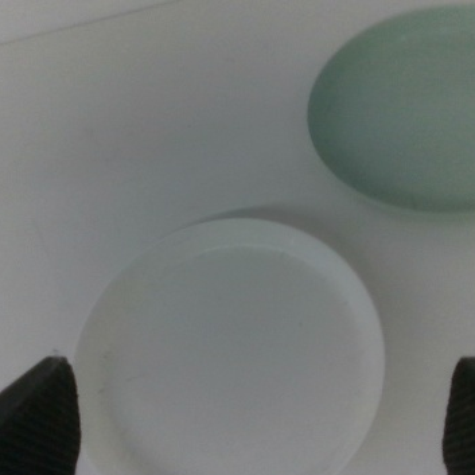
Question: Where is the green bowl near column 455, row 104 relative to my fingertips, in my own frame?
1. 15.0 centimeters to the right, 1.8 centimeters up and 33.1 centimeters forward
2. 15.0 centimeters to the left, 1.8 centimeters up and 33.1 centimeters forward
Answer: 1

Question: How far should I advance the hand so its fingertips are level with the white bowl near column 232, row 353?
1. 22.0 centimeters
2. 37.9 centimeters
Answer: 1

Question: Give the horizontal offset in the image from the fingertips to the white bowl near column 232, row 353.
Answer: 0.4 centimeters to the left.

